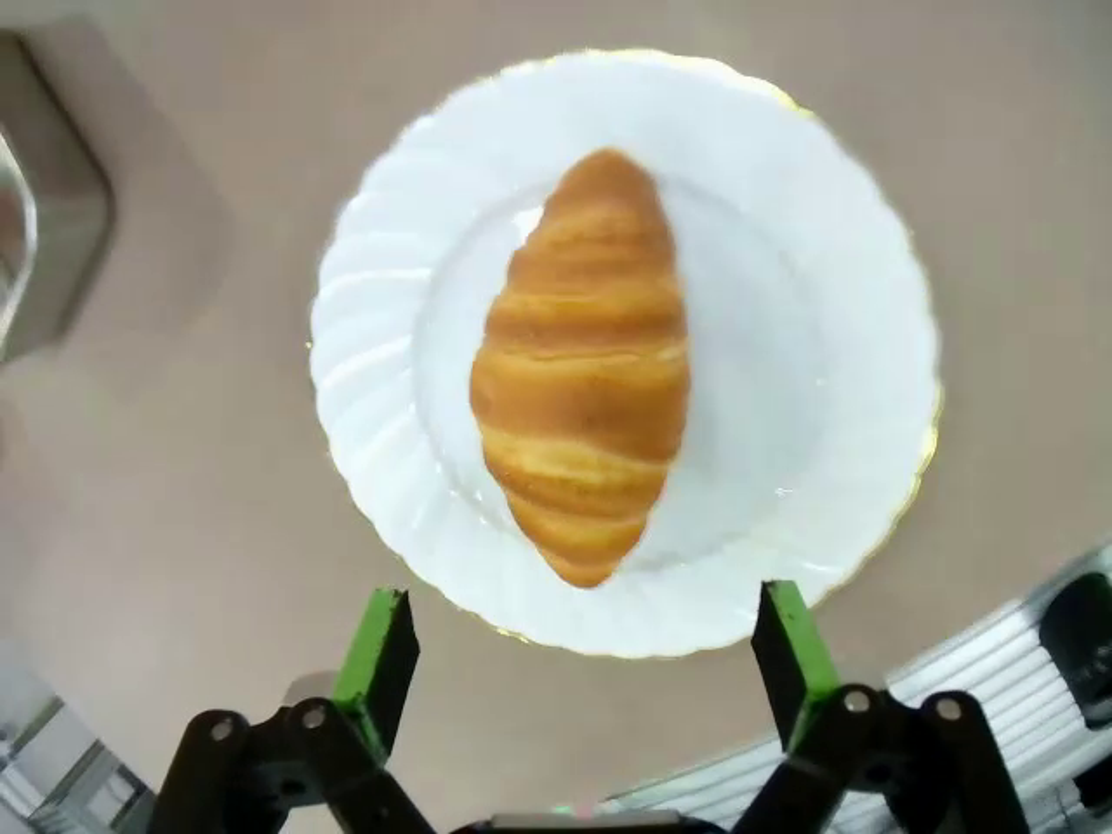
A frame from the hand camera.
Taking depth into account, the croissant at (581, 364) and the white scalloped plate at (834, 350) are 9 cm apart.
The distance from the camera to the white scalloped plate is 19 cm.
A grasp on the croissant requires a jaw opening of about 6 cm.
The longest side of the croissant is approximately 12 cm.
